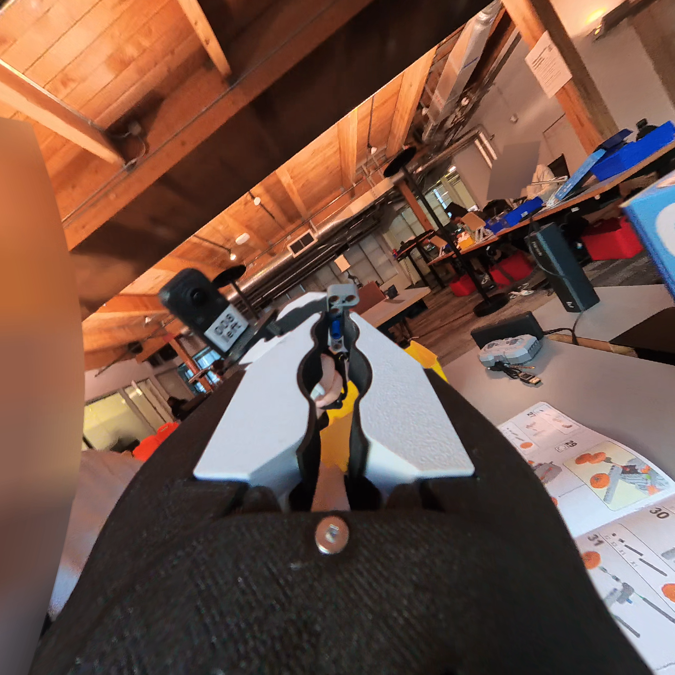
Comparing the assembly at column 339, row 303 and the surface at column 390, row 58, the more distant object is the surface at column 390, row 58.
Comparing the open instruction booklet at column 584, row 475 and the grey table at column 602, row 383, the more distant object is the grey table.
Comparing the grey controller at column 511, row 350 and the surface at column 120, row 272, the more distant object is the surface at column 120, row 272.
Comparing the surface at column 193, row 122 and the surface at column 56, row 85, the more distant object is the surface at column 193, row 122.
